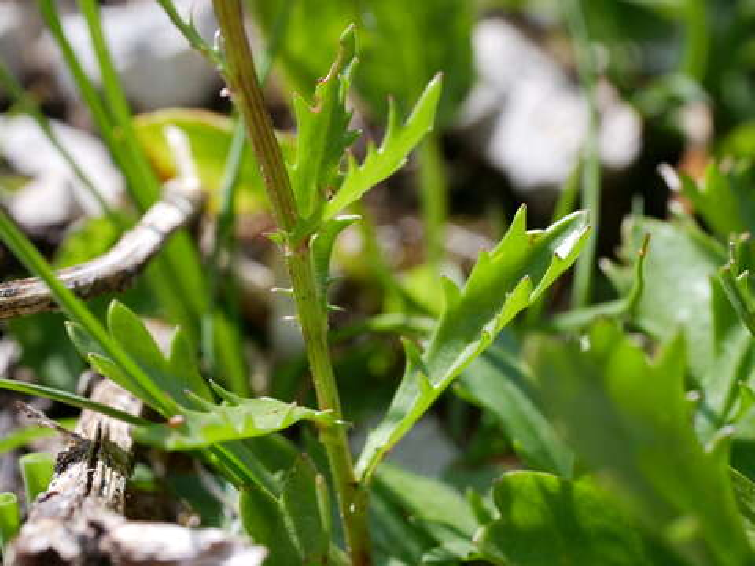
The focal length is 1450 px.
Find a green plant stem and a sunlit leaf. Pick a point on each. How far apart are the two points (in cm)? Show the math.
Green plant stem: pixel (433, 198), depth ~ 20.1 cm
Sunlit leaf: pixel (227, 422), depth ~ 12.4 cm
Gap across the image ~ 3.1 cm
Depth gap = 20.1 - 12.4 = 7.7 cm
Straight-line distance = sqrt(gap across the image**2 + depth gap**2) = sqrt(3.1**2 + 7.7**2) = 8.3 cm
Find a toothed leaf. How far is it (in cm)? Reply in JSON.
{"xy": [477, 319], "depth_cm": 13.9}
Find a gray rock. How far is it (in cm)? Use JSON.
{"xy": [538, 112], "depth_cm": 23.7}
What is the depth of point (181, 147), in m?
0.20
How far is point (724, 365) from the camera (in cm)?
15.0
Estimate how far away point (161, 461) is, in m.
0.16
